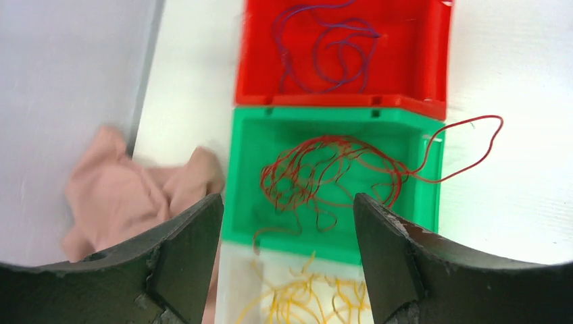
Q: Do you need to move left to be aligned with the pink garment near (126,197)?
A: yes
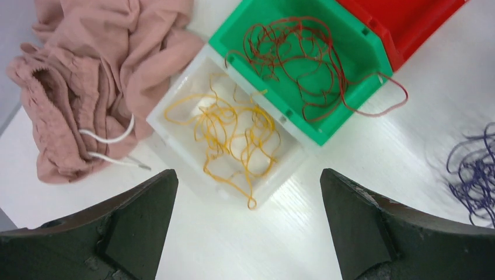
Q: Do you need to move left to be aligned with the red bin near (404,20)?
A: no
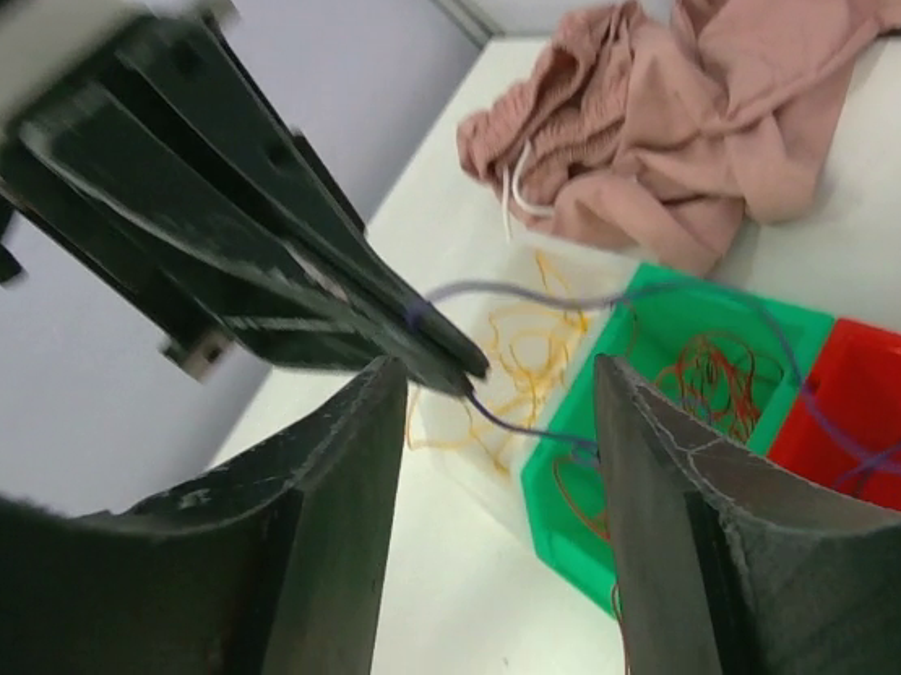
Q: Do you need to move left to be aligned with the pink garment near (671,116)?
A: no
